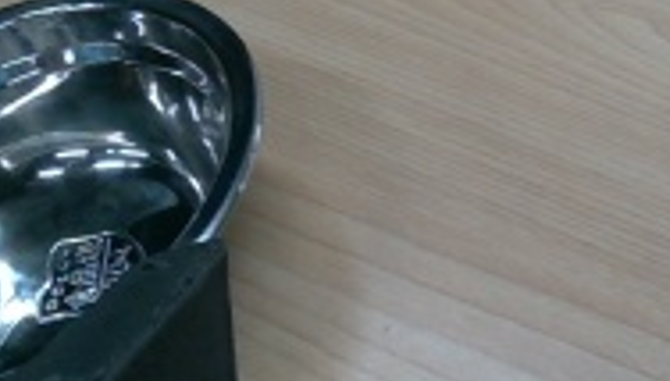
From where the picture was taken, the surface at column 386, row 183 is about 22.2cm away.
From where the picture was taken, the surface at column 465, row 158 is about 22.0cm away.
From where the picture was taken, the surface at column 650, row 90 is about 21.8cm away.
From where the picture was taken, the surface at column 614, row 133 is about 21.1cm away.
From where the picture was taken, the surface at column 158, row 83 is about 23.3cm away.
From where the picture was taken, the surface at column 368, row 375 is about 18.5cm away.
